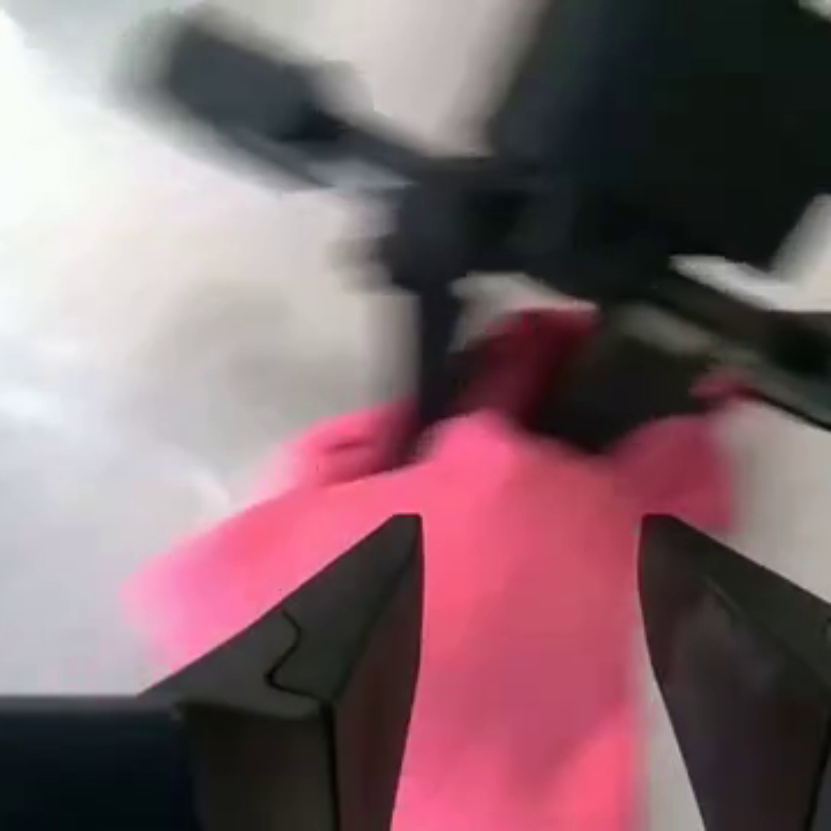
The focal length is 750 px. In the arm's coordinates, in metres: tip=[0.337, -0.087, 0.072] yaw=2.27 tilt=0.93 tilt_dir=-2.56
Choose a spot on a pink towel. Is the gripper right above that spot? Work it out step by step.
Pink towel: at (525, 730)
Going straight down, the gripper lands at: (464, 680)
Error right in the picture ~ 0.014 m
Error up in the picture ~ -0.009 m
Picture right, in the arm's axes = (cos(yaw), sin(yaw)) = (cos(2.27), sin(2.27)) = (-0.644, 0.765)
Picture up, in the arm's axes = (-sin(yaw), cos(yaw)) = (-0.765, -0.644)
Move = error right * picture right + error up * picture up = 0.014 * (-0.644, 0.765) + (-0.009) * (-0.765, -0.644) = (-0.002, 0.017) m
Goal = tip + move = (0.337, -0.087) + (-0.002, 0.017) = (0.335, -0.070) m
Length of the move = sqrt((-0.002)**2 + 0.017**2) = 0.017 m
Lined up (within 0.02 m)? 0.017 < 0.02, so yes
